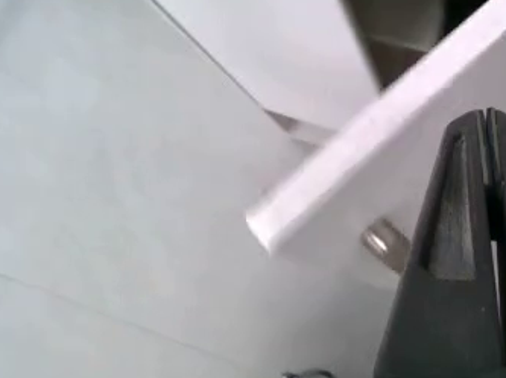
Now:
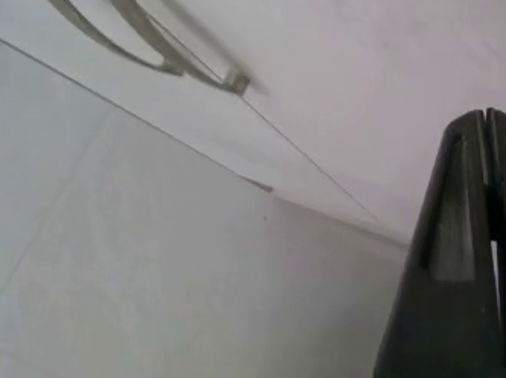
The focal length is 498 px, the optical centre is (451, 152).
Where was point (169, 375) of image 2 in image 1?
[192, 301]
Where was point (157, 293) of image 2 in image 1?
[177, 227]
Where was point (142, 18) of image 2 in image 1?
out of view
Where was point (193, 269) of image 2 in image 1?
[212, 204]
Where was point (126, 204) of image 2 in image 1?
[145, 146]
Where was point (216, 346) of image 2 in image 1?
[236, 273]
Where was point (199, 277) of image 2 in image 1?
[218, 211]
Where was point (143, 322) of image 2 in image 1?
[165, 254]
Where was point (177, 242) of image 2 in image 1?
[195, 179]
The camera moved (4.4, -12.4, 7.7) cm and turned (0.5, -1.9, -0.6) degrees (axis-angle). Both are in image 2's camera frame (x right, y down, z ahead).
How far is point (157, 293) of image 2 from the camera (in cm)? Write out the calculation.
Same point in image 1: (177, 227)
Lens distortion: small
Without the rotation = (177, 227) rotated by (-0.5, 1.9, 0.6) degrees = (197, 227)
Shift in y = 227 - 293 = -66 px
Pixels from centre = 227 - 152 = 75 px
Depth = (focal length * move down - pixels from centre * move ahead) / shift = (498 * (-12.4) - 75 * 7.7) / (-66) = (-6175.2 - 577.5) / (-66) = -6752.7 / (-66) = 102.3 cm
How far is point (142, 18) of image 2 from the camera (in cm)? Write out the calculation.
Same point in image 1: out of view, so can't triangulate
Depth by eye ~ 22.8 cm
